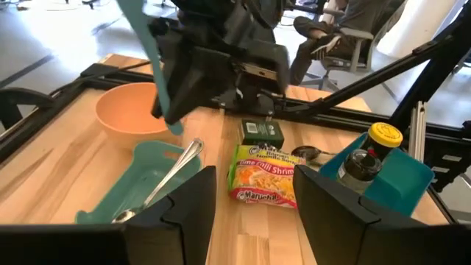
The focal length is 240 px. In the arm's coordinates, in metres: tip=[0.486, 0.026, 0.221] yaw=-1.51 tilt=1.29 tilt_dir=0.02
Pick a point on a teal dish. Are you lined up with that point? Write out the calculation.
Teal dish: at (140, 188)
Going straight down, the gripper lands: below the image
Offset right in the image ≈ -0.126 m
Offset up in the image ≈ 0.161 m
Image right, in the arm's axes = (cos(yaw), sin(yaw)) = (cos(-1.51), sin(-1.51)) = (0.061, -0.998)
Image up, in the arm's axes = (-sin(yaw), cos(yaw)) = (0.998, 0.061)
Move = offset right × image right + offset up × image up = -0.126 × (0.061, -0.998) + 0.161 × (0.998, 0.061) = (0.153, 0.136) m
New position = tip + move = (0.486, 0.026) + (0.153, 0.136) = (0.639, 0.162) m
Length of the move = √(0.153² + 0.136²) = 0.205 m
Lined up (within 0.02 m)? 0.205 ≥ 0.02, so no
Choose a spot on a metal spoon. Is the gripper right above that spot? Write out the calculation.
Metal spoon: at (193, 150)
Going straight down, the gripper lands: below the image
Offset right in the image ≈ -0.055 m
Offset up in the image ≈ 0.189 m
Image right, in the arm's axes = (cos(yaw), sin(yaw)) = (cos(-1.51), sin(-1.51)) = (0.061, -0.998)
Image up, in the arm's axes = (-sin(yaw), cos(yaw)) = (0.998, 0.061)
Move = offset right × image right + offset up × image up = -0.055 × (0.061, -0.998) + 0.189 × (0.998, 0.061) = (0.185, 0.066) m
New position = tip + move = (0.486, 0.026) + (0.185, 0.066) = (0.671, 0.092) m
Length of the move = √(0.185² + 0.066²) = 0.196 m
Lined up (within 0.02 m)? 0.196 ≥ 0.02, so no
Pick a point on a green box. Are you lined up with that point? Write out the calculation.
Green box: at (262, 130)
Going straight down, the gripper lands: below the image
Offset right in the image ≈ 0.063 m
Offset up in the image ≈ 0.307 m
Image right, in the arm's axes = (cos(yaw), sin(yaw)) = (cos(-1.51), sin(-1.51)) = (0.061, -0.998)
Image up, in the arm's axes = (-sin(yaw), cos(yaw)) = (0.998, 0.061)
Move = offset right × image right + offset up × image up = 0.063 × (0.061, -0.998) + 0.307 × (0.998, 0.061) = (0.310, -0.044) m
New position = tip + move = (0.486, 0.026) + (0.310, -0.044) = (0.796, -0.018) m
Length of the move = √(0.310² + (-0.044)²) = 0.313 m
Lined up (within 0.02 m)? 0.313 ≥ 0.02, so no
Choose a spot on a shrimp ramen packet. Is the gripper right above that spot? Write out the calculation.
Shrimp ramen packet: at (265, 175)
Going straight down, the gripper lands: below the image
Offset right in the image ≈ 0.057 m
Offset up in the image ≈ 0.183 m
Image right, in the arm's axes = (cos(yaw), sin(yaw)) = (cos(-1.51), sin(-1.51)) = (0.061, -0.998)
Image up, in the arm's axes = (-sin(yaw), cos(yaw)) = (0.998, 0.061)
Move = offset right × image right + offset up × image up = 0.057 × (0.061, -0.998) + 0.183 × (0.998, 0.061) = (0.186, -0.046) m
New position = tip + move = (0.486, 0.026) + (0.186, -0.046) = (0.672, -0.020) m
Length of the move = √(0.186² + (-0.046)²) = 0.192 m
Lined up (within 0.02 m)? 0.192 ≥ 0.02, so no
